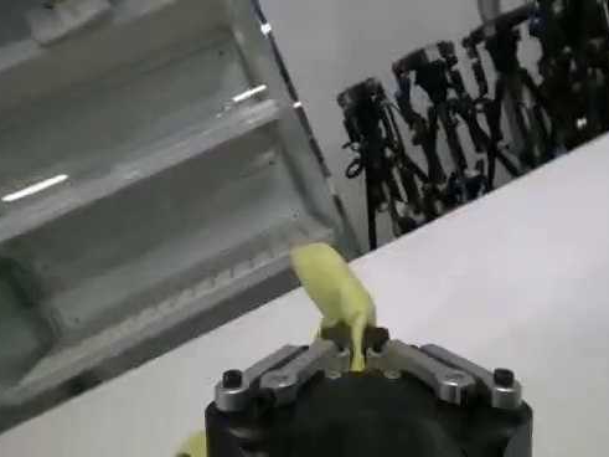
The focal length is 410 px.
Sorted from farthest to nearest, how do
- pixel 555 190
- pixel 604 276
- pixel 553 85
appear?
pixel 553 85
pixel 555 190
pixel 604 276

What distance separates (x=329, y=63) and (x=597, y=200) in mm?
1309

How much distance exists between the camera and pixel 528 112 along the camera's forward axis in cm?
126.9

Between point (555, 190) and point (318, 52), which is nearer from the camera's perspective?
point (555, 190)

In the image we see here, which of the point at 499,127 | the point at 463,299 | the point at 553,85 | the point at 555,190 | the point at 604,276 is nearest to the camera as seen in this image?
the point at 604,276

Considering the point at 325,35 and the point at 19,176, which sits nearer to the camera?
the point at 19,176

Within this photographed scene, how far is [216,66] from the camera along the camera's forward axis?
139.3 cm

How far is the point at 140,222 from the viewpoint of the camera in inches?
54.07

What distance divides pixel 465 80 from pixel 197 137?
1.051 m

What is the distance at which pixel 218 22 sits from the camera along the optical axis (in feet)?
4.299

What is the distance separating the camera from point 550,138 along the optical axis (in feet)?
4.180

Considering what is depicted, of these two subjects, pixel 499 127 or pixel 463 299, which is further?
pixel 499 127

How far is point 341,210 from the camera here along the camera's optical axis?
3.323ft

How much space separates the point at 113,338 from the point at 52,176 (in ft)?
1.982

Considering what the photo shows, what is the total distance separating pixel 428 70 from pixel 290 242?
69.1 cm

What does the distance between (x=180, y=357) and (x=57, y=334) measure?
0.988 meters

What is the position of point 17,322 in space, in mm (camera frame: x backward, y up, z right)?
(-1236, -274, -833)

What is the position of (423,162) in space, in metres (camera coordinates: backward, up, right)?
(-1.290, 0.212, 0.382)

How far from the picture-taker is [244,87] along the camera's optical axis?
4.660 ft

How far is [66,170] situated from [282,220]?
0.703 m

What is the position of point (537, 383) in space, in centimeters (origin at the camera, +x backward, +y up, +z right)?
(-25.9, -10.2, 15.5)

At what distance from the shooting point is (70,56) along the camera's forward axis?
3.545ft

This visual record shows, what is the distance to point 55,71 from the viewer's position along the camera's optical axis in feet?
3.743
